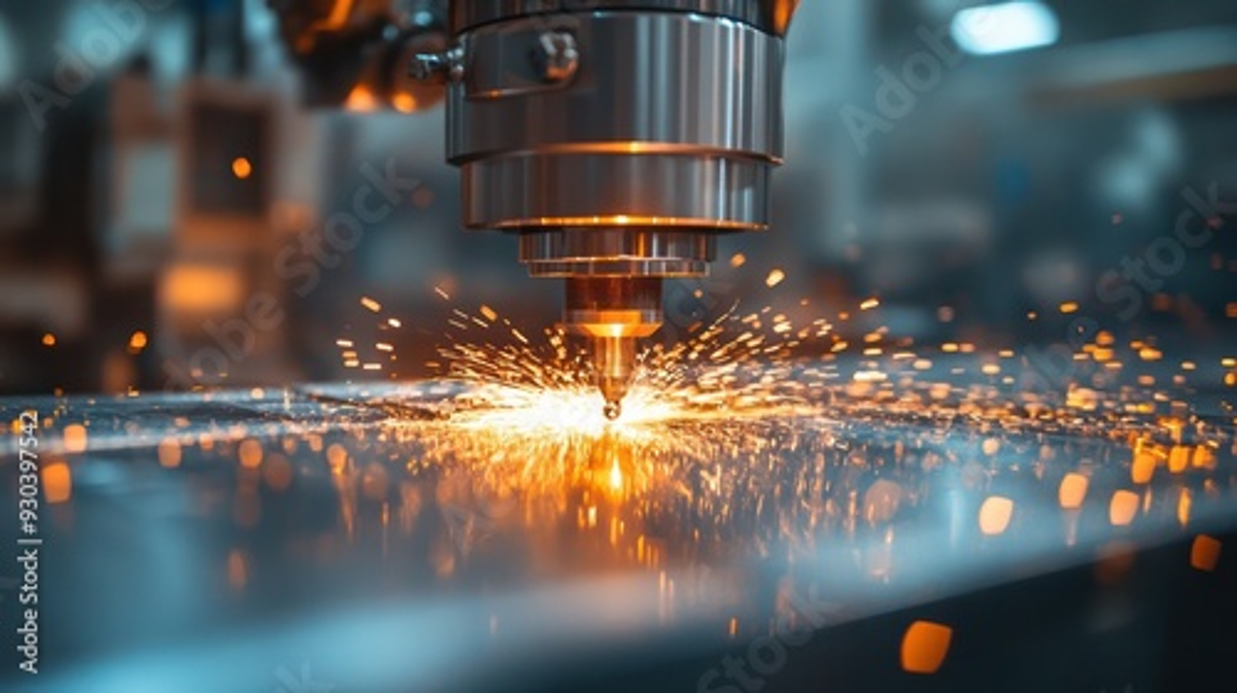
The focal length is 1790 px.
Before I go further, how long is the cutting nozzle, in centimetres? Around 4.4 centimetres, longest side.
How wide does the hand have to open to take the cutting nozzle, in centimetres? That'd be about 2.8 centimetres.
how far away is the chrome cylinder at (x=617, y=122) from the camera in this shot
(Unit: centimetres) About 51.0 centimetres.
